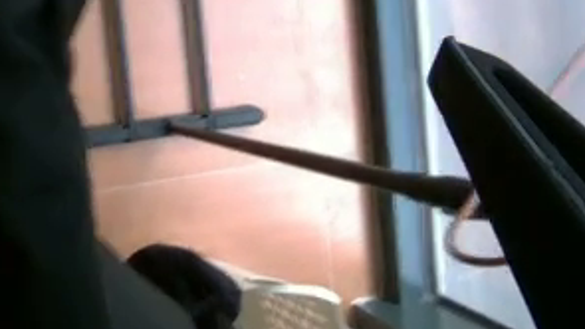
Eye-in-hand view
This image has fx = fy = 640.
Question: Give the depth of the spot at 357,280 relative to the camera. In feet, please.
Answer: 4.8

Question: Work out how far the spot at 125,163 is from the camera's viewpoint. In feet, please.
Answer: 4.0

Question: In three-dimensional space, how far apart are the spot at 110,179 and the spot at 395,82, in feet?
Answer: 2.1

